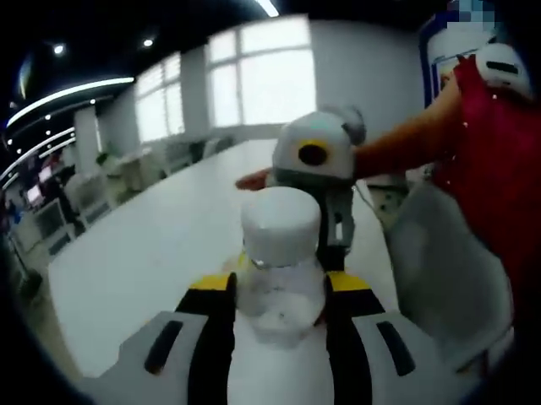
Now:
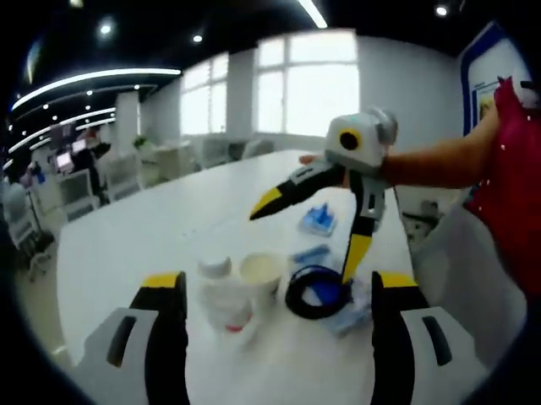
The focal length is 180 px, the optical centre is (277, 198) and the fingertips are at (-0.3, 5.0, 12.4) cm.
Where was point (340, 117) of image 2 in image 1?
[296, 124]
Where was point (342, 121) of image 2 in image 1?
[300, 130]
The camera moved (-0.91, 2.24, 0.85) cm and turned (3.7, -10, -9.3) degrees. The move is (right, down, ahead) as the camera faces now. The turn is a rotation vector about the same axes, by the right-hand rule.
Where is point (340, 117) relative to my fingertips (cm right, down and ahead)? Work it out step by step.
In image 1: (296, 124)
Lens distortion: too large to triangulate
Depth by eye ~ 17.5 cm
Right of the camera ~ 6.9 cm
Down from the camera ~ -8.9 cm
From the fingertips = (right, down, depth) - fingertips = (6.9, -8.9, 17.5) - (-0.3, 5.0, 12.4) = (7.2, -13.9, 5.1) cm
Is that point where the fingertips would close? no
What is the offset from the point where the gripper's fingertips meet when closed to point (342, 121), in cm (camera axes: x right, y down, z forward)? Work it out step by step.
In image 1: (300, 130)
Lens distortion: too large to triangulate
Depth by eye ~ 17.2 cm
Right of the camera ~ 7.0 cm
Down from the camera ~ -8.4 cm
From the fingertips = (right, down, depth) - fingertips = (7.0, -8.4, 17.2) - (-0.3, 5.0, 12.4) = (7.3, -13.4, 4.8) cm
Is that point where the fingertips would close? no
